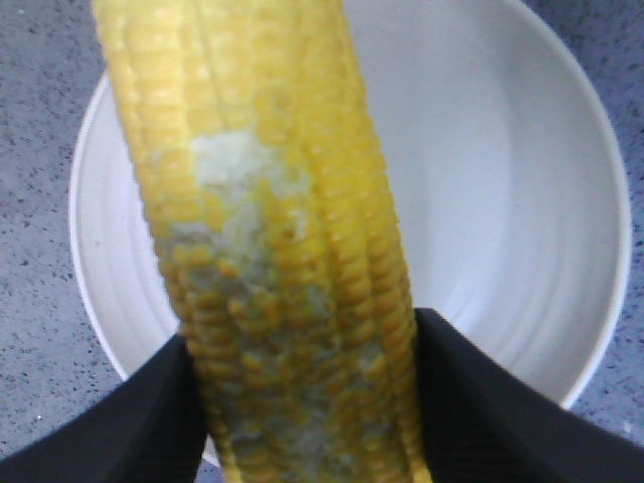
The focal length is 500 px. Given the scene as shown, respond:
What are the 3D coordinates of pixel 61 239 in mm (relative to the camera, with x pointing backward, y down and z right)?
(-231, 8, -116)

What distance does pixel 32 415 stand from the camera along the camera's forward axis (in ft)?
0.808

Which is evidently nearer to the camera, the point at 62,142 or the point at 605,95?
the point at 605,95

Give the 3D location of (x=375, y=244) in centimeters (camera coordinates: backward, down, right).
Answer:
(-9.4, 0.4, 1.2)

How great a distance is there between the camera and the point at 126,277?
20.4cm

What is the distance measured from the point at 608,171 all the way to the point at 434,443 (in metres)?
0.097

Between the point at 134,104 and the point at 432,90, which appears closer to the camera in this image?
the point at 134,104

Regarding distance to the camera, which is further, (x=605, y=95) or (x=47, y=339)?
(x=47, y=339)

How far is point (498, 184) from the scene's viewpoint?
0.547 ft

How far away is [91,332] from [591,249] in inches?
8.19

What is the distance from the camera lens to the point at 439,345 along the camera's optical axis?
0.099 metres

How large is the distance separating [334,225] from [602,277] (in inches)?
4.20

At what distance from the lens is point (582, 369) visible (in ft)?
0.510

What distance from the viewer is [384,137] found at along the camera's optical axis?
0.178 m

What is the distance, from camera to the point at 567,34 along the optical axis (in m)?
0.168

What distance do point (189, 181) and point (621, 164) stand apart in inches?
4.93

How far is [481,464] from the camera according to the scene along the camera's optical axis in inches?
2.98

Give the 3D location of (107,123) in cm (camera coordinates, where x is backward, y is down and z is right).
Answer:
(-19.0, -3.8, -7.9)

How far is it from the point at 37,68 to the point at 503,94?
0.196m

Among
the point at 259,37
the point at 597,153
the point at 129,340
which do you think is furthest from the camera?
the point at 129,340

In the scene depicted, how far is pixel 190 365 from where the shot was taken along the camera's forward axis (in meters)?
0.101

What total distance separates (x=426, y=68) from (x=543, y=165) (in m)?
0.049

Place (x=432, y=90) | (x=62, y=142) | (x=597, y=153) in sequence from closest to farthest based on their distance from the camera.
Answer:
(x=597, y=153) → (x=432, y=90) → (x=62, y=142)
